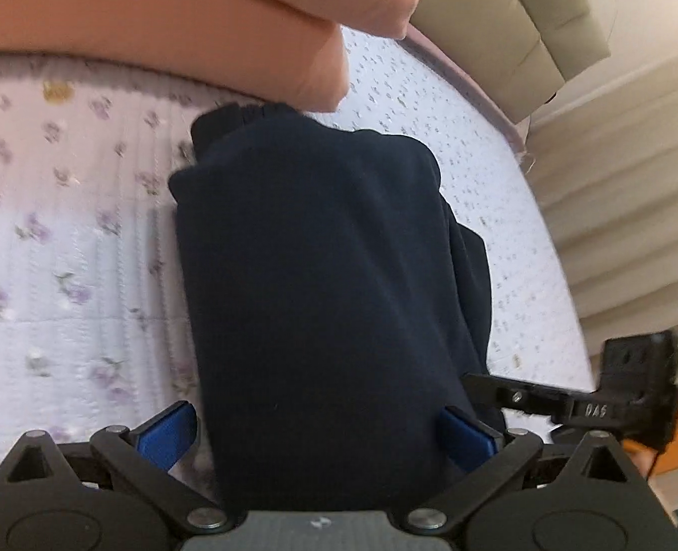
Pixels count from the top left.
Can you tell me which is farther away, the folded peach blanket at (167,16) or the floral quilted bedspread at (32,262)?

folded peach blanket

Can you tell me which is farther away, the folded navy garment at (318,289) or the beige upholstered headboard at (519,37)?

beige upholstered headboard

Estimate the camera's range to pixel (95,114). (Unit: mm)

148

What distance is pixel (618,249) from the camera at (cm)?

132.0

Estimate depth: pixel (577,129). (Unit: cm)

150.7

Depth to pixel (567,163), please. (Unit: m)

1.535

